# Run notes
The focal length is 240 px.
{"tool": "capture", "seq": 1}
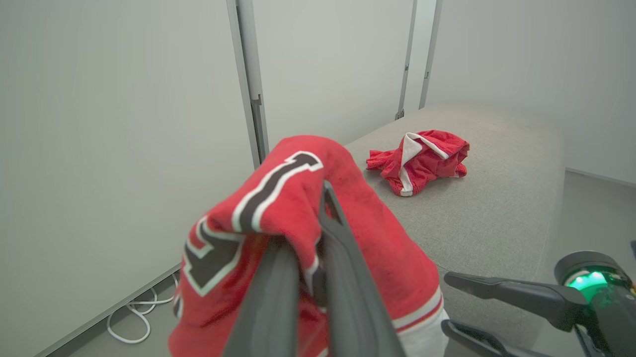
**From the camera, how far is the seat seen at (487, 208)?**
about 45.8 centimeters

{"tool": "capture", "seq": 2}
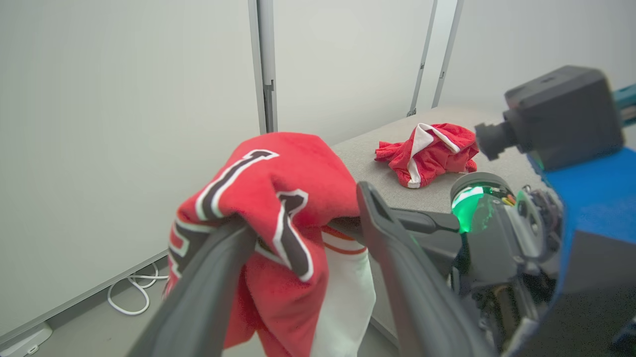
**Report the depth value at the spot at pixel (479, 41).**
about 122.9 centimeters

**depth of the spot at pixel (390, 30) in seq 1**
about 122.2 centimeters

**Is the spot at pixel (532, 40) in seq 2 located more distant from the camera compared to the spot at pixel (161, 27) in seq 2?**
yes

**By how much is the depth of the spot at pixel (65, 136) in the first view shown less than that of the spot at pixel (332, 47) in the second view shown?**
44.4 centimeters

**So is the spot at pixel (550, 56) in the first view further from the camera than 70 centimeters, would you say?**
yes

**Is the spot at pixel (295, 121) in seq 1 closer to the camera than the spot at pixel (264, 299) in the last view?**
no

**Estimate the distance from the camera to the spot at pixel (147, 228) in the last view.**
about 65.0 centimeters

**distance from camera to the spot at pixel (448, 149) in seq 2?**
about 45.8 centimeters

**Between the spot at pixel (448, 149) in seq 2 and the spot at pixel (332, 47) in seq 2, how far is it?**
about 63.6 centimeters

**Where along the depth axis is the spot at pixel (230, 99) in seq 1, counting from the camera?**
about 69.9 centimeters

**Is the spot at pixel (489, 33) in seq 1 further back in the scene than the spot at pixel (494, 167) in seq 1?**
yes

